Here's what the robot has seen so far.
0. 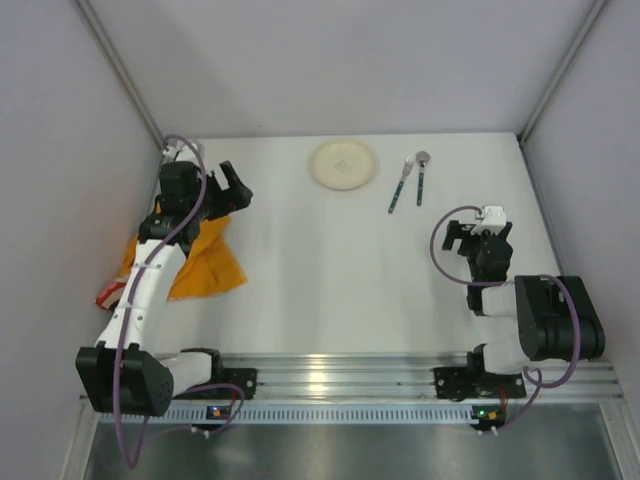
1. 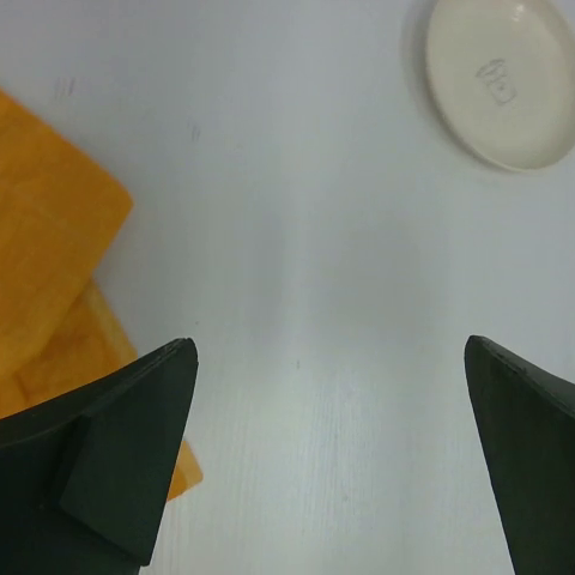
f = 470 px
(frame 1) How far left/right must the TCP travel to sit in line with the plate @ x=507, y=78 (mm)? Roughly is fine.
Right: 179 millimetres
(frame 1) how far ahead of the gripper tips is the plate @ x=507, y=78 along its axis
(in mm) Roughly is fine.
Roughly 387 millimetres
